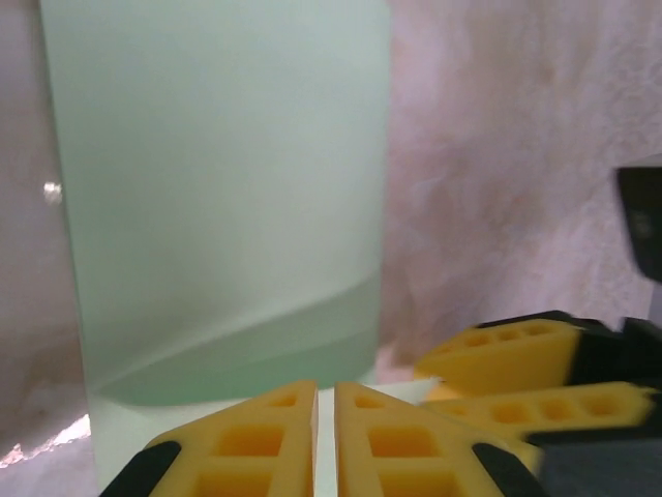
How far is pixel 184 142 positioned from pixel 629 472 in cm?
12.4

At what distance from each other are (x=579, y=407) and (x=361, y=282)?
0.07 meters

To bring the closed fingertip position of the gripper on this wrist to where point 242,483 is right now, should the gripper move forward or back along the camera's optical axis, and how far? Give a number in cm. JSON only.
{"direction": "back", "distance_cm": 3.5}

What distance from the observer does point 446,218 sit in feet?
0.58

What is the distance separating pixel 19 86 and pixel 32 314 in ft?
0.15

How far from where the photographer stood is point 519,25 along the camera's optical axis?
0.19 metres

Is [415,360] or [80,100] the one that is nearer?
[80,100]

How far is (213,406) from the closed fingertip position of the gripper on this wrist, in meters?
0.04

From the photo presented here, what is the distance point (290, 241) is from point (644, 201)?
111mm

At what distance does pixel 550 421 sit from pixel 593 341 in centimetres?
5.4

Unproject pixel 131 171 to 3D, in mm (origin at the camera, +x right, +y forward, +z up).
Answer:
(-43, 91, 18)

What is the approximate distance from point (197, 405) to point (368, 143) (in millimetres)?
97

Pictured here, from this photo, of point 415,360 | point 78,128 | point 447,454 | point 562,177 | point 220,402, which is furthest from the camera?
point 562,177

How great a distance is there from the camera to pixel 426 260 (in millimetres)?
172

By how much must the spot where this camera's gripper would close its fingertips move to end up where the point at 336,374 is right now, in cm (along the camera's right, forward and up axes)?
(0.4, 5.4, -1.0)

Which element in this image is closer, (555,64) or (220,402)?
(220,402)

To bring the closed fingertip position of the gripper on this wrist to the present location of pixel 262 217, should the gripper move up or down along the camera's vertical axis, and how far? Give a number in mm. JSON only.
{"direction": "up", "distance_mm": 44}

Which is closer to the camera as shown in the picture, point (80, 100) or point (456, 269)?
point (80, 100)

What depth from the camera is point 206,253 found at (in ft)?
0.35

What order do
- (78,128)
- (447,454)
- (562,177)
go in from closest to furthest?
(447,454), (78,128), (562,177)

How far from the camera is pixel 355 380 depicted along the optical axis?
0.15 meters

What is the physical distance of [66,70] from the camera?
8.0 cm

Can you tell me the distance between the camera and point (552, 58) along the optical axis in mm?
219

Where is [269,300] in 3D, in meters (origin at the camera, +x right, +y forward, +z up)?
(-0.016, 0.122, -0.015)

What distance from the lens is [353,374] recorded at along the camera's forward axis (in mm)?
154

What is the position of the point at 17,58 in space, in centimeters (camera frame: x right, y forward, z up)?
(-5.7, 7.5, 3.6)

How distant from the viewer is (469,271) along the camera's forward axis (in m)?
0.20
